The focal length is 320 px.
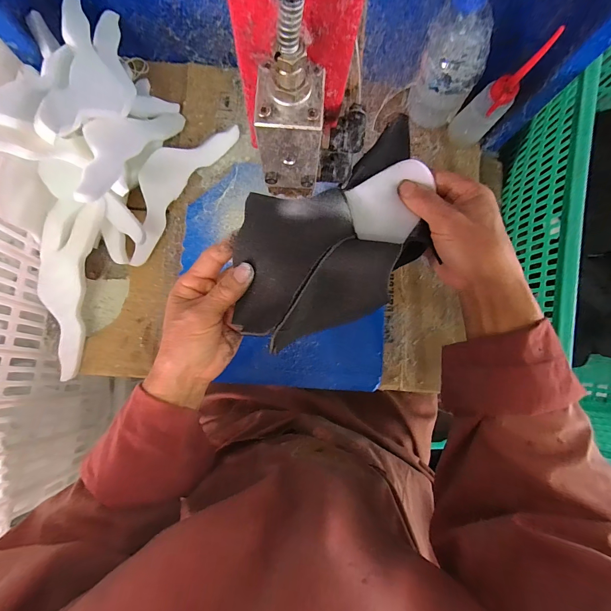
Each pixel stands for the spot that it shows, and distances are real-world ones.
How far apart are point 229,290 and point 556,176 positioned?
0.447 m

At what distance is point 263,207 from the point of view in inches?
11.40

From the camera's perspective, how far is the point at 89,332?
446 millimetres

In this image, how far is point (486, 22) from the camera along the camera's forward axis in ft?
1.225

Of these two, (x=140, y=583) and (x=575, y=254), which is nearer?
(x=140, y=583)

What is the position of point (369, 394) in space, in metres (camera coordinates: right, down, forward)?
(0.109, 0.151, 0.538)

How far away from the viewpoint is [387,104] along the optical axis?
49.4 cm

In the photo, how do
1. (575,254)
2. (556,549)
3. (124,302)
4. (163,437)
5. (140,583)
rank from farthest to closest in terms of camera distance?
(124,302)
(575,254)
(163,437)
(556,549)
(140,583)

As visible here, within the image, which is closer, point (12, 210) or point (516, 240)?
point (12, 210)

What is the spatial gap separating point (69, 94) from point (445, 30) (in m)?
0.433

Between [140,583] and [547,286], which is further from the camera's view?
[547,286]

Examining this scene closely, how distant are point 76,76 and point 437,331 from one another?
0.554 metres

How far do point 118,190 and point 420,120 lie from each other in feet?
1.462

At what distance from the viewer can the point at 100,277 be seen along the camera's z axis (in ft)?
1.501

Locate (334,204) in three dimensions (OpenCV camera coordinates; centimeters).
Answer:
(2.6, -9.1, 28.4)

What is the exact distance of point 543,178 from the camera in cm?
44.3

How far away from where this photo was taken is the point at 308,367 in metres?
0.454

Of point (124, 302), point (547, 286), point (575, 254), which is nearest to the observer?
point (575, 254)

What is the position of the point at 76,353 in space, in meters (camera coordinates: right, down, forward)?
(-0.308, 0.064, 0.427)

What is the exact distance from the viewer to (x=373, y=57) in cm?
46.8

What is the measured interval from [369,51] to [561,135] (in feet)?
0.950

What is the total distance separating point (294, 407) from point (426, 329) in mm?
243

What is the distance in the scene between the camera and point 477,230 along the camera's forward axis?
0.258 metres
